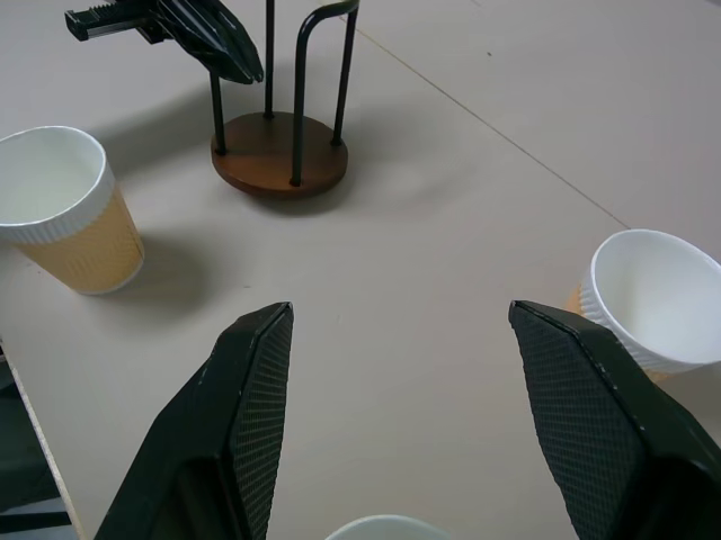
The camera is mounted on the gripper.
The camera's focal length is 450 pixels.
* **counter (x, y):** column 451, row 203
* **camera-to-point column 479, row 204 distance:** 13.7 inches
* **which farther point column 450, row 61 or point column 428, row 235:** point column 450, row 61
